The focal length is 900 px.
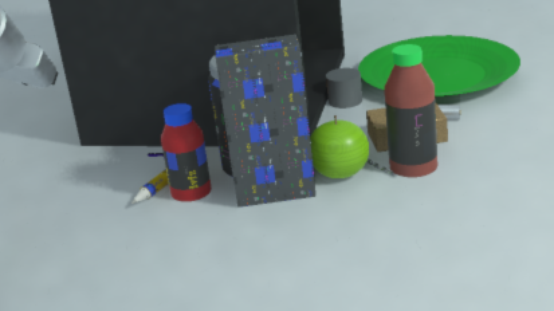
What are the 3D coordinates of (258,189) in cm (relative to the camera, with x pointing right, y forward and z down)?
(-2.0, 96.8, 3.6)

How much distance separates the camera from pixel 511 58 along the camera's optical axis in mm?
1210

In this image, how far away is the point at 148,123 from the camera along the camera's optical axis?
1.119 metres

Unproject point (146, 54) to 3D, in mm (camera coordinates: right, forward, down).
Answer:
(-156, 1073, -122)

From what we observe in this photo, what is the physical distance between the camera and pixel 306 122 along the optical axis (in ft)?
3.075

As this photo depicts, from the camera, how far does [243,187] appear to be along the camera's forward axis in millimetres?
965

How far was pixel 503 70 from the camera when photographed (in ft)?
3.900

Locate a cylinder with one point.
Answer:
(344, 87)

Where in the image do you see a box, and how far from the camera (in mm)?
[266,119], 932 mm

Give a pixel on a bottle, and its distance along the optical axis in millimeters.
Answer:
(411, 114), 958 millimeters

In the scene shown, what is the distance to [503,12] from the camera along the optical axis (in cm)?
142.1

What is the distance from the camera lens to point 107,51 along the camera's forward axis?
1.082 metres

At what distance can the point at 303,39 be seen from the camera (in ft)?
4.336
